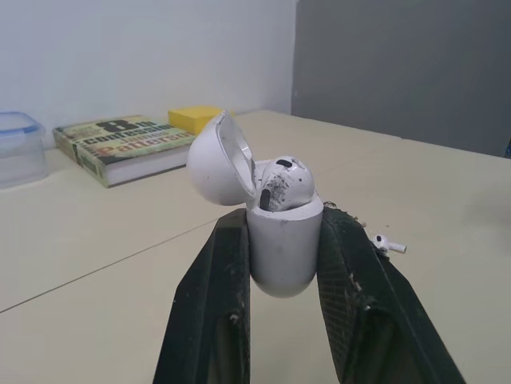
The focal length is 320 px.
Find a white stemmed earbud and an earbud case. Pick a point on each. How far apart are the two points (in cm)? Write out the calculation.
White stemmed earbud: pixel (286, 182), depth ≈ 7.6 cm
Earbud case: pixel (224, 172), depth ≈ 7.2 cm
Difference across the image ≈ 1.5 cm
Depth difference = 7.6 − 7.2 = 0.4 cm
Distance = √(difference across the image² + depth difference²) = √(1.5² + 0.4²) = 1.6 cm
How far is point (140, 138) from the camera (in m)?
0.49
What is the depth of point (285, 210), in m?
0.08
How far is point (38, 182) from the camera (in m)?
0.42
